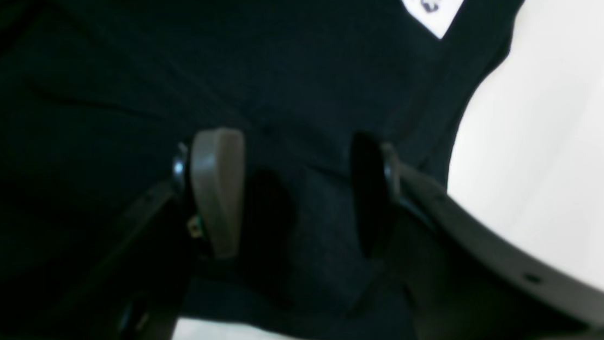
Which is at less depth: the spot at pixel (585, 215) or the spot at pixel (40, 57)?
The spot at pixel (40, 57)

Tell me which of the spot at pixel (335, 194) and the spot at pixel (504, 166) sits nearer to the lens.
The spot at pixel (335, 194)

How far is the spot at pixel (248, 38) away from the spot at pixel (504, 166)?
Around 17.1 cm

